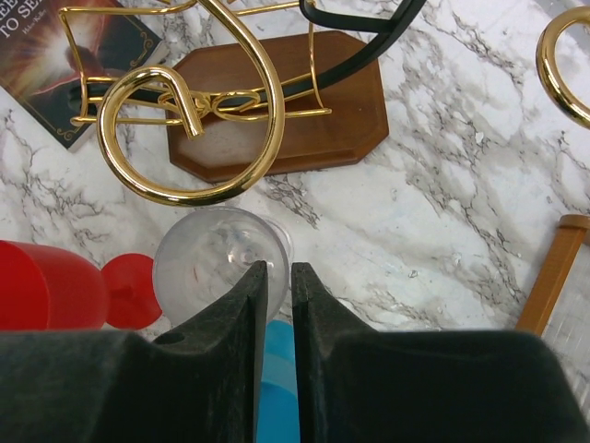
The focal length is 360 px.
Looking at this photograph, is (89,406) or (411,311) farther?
(411,311)

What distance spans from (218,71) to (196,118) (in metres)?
0.30

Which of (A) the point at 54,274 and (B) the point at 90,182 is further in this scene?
(B) the point at 90,182

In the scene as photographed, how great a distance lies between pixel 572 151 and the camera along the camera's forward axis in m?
0.36

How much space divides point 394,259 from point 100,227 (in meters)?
0.29

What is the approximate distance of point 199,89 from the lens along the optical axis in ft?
1.18

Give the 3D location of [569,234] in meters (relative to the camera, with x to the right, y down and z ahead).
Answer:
(0.247, 0.011, 0.325)

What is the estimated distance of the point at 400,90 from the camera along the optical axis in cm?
36.6

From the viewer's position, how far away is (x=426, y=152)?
0.36m

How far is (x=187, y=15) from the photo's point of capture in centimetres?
37.9

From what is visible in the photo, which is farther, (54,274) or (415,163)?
(415,163)

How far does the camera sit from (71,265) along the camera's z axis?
0.22 metres

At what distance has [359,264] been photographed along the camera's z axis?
35.1cm

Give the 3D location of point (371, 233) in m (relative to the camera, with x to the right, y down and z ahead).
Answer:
(0.072, 0.010, 0.353)

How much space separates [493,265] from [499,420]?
1.189 ft

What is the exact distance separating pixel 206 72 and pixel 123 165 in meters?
0.31

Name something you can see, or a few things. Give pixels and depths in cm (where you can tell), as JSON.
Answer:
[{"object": "gold scroll", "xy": [184, 120], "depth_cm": 9.5}, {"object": "clear wine glass", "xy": [207, 268]}]

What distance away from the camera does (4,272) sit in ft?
0.64
